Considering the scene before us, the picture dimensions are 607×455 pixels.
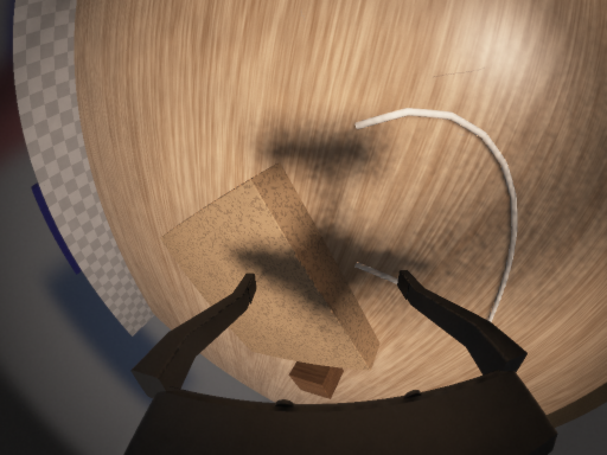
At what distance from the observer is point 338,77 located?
128mm

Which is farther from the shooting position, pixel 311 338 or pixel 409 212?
pixel 311 338

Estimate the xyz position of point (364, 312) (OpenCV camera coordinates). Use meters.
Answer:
(0.062, 0.086, 0.229)

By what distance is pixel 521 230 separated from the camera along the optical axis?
0.118 m

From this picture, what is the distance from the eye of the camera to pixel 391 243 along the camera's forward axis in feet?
0.572

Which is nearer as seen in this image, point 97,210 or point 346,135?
point 346,135

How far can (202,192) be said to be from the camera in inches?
9.72

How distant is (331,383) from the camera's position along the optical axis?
0.286 meters

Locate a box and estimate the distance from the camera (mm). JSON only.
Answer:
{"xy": [286, 269], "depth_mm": 185}

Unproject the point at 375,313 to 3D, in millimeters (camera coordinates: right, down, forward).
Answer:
(71, 86, 223)

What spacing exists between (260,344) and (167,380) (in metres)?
0.265

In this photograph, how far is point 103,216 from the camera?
0.520 m

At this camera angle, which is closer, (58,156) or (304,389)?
(304,389)

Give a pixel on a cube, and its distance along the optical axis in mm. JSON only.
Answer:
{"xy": [317, 378], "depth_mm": 274}

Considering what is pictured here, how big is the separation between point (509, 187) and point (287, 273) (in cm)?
16.9

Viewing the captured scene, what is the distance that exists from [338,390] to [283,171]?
41.3 centimetres

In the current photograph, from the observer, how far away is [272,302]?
0.223 metres

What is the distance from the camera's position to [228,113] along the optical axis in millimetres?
178

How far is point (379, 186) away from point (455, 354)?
209 mm
